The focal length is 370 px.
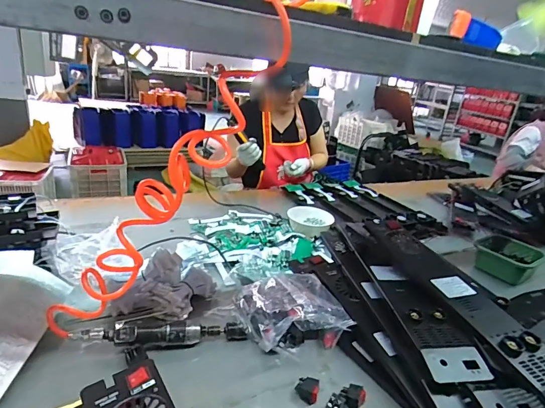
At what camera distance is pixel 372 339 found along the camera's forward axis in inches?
25.72

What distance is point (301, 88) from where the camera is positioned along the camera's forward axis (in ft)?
4.913

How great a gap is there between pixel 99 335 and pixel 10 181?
2365 mm

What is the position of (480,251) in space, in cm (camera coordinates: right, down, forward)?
(59.1, 13.6, 105.3)

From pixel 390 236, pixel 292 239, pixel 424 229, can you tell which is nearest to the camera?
pixel 390 236

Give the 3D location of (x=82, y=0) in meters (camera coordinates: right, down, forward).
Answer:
(-0.176, -0.188, 0.342)

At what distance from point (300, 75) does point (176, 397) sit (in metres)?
1.217

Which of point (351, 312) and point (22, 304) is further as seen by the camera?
point (351, 312)

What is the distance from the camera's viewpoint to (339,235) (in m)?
0.953

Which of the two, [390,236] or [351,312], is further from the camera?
[390,236]

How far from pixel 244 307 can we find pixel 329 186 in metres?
0.962

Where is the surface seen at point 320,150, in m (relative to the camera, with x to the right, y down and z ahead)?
(0.225, -0.250, 1.720)

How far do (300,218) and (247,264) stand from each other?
0.340 meters

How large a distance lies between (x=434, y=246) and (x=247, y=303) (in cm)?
76.1

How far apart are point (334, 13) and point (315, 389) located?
55.1 centimetres

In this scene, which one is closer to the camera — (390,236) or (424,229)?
(390,236)

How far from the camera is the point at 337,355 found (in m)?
0.665

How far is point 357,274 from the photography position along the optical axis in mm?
778

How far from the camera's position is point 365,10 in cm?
75.9

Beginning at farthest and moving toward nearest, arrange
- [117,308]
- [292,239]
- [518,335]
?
[292,239], [117,308], [518,335]

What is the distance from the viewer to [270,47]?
450 millimetres

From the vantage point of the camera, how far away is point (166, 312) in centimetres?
68.6

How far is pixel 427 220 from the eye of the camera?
4.199ft
